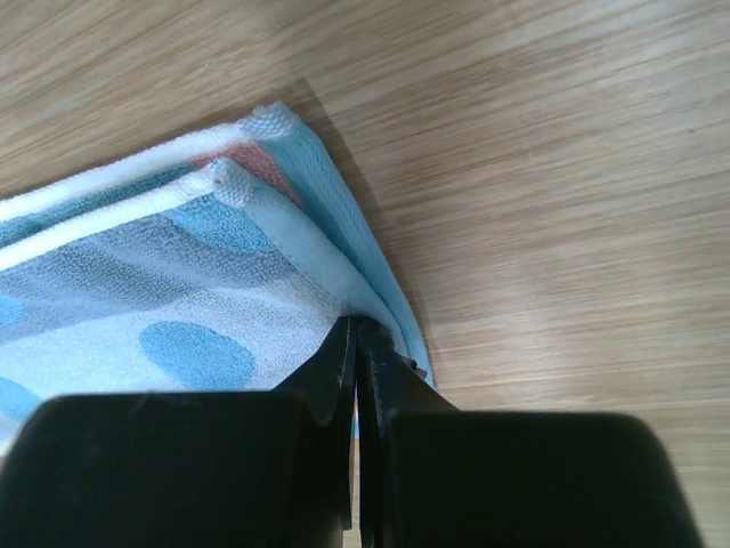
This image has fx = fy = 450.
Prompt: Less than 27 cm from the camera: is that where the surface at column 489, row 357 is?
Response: Yes.

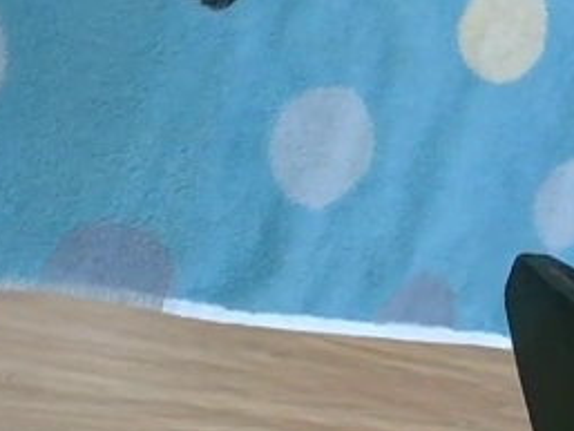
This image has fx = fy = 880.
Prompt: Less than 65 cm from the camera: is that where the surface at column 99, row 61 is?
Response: Yes.

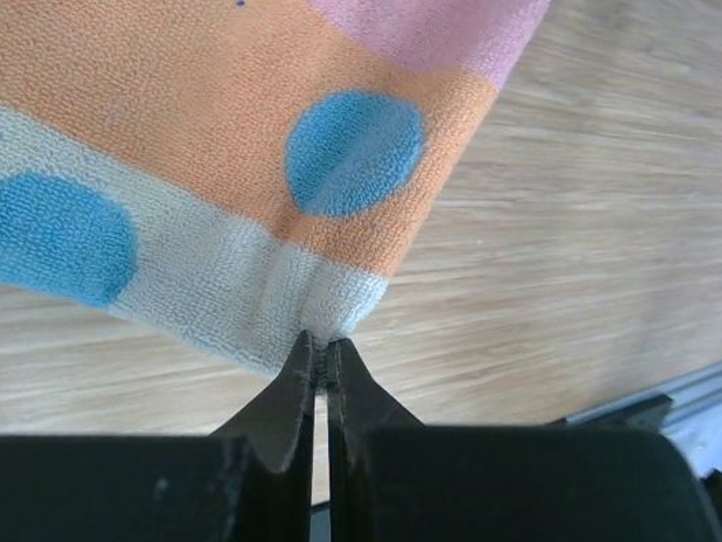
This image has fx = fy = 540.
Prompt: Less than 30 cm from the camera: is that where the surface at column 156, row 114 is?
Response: Yes.

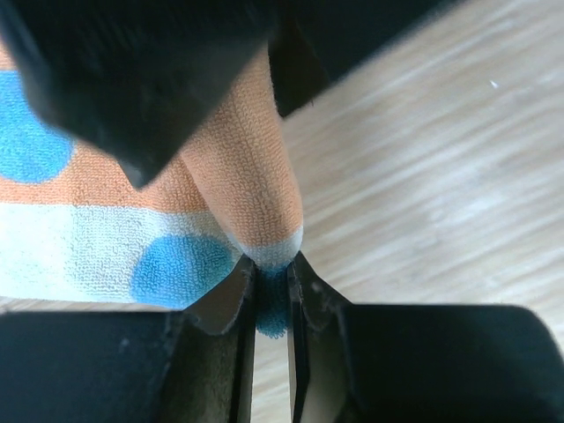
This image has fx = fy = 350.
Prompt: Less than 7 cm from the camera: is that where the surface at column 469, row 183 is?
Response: No.

